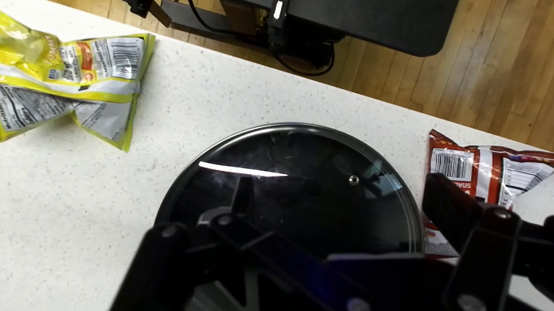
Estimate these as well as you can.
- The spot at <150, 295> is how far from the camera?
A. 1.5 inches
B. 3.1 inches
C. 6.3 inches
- B.
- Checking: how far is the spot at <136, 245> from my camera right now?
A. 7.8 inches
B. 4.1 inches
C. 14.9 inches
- C.
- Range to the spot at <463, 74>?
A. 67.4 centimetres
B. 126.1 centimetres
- B.
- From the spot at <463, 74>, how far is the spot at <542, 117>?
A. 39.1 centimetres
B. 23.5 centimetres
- A.
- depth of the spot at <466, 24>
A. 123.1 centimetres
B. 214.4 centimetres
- A.
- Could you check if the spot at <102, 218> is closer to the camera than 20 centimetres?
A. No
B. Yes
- A.
